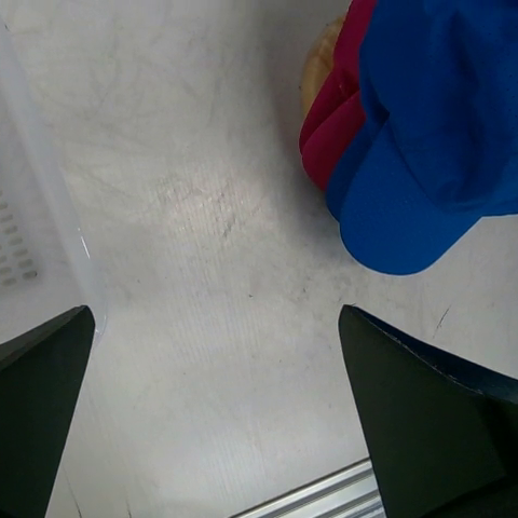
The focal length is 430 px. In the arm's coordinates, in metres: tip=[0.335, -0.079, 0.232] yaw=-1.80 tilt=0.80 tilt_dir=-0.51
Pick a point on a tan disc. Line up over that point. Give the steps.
Tan disc: at (318, 62)
Going straight down, the gripper lands at: (148, 254)
Offset right in the image ≈ 0.143 m
Offset up in the image ≈ 0.162 m
Image right, in the arm's axes = (cos(yaw), sin(yaw)) = (cos(-1.80), sin(-1.80)) = (-0.227, -0.974)
Image up, in the arm's axes = (-sin(yaw), cos(yaw)) = (0.974, -0.227)
Move = offset right × image right + offset up × image up = 0.143 × (-0.227, -0.974) + 0.162 × (0.974, -0.227) = (0.125, -0.176) m
Target = tip + move = (0.335, -0.079) + (0.125, -0.176) = (0.460, -0.255) m
Distance to move = √(0.125² + (-0.176)²) = 0.216 m
Lined up before moving (within 0.02 m)? 0.216 ≥ 0.02, so no
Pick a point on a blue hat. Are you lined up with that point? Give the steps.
Blue hat: at (458, 145)
Going straight down, the gripper lands at: (148, 254)
Offset right in the image ≈ 0.155 m
Offset up in the image ≈ 0.073 m
Image right, in the arm's axes = (cos(yaw), sin(yaw)) = (cos(-1.80), sin(-1.80)) = (-0.227, -0.974)
Image up, in the arm's axes = (-sin(yaw), cos(yaw)) = (0.974, -0.227)
Move = offset right × image right + offset up × image up = 0.155 × (-0.227, -0.974) + 0.073 × (0.974, -0.227) = (0.036, -0.168) m
Target = tip + move = (0.335, -0.079) + (0.036, -0.168) = (0.371, -0.247) m
Distance to move = √(0.036² + (-0.168)²) = 0.172 m
Lined up (within 0.02 m)? 0.172 ≥ 0.02, so no
